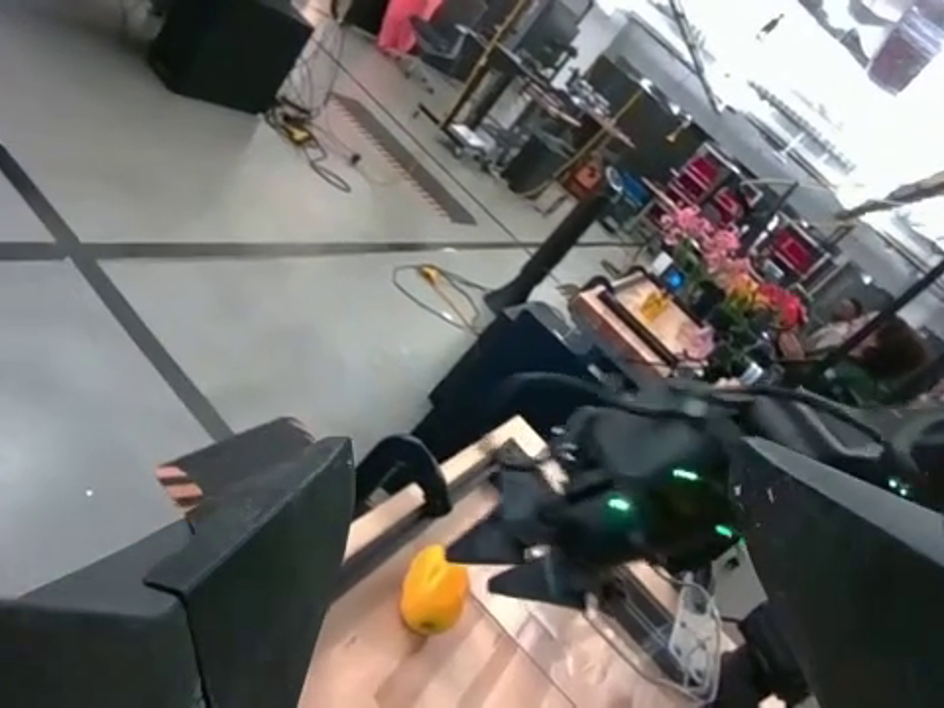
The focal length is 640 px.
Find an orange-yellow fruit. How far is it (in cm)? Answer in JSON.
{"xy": [437, 581], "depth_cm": 52.0}
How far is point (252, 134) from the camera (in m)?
3.180
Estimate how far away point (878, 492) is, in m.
0.083
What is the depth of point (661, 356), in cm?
177.2
